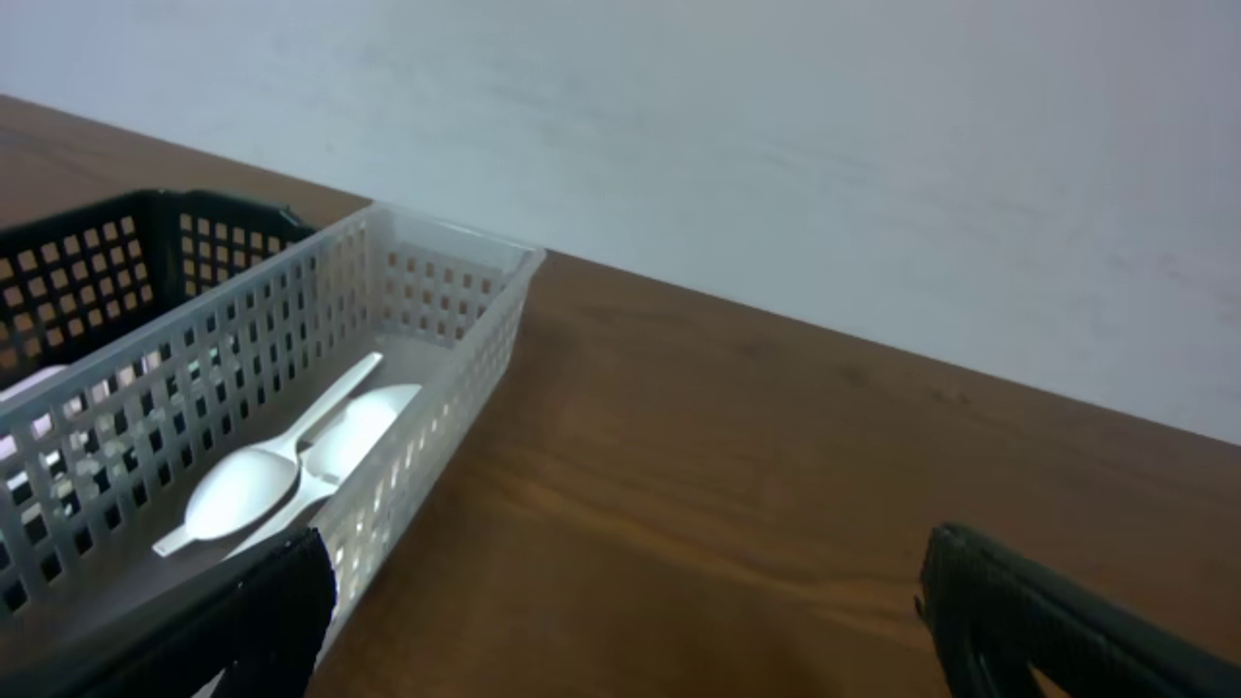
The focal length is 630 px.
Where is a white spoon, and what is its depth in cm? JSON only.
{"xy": [247, 481], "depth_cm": 28.7}
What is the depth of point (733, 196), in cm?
57.0
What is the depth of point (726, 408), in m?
0.461
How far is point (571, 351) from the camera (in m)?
0.487
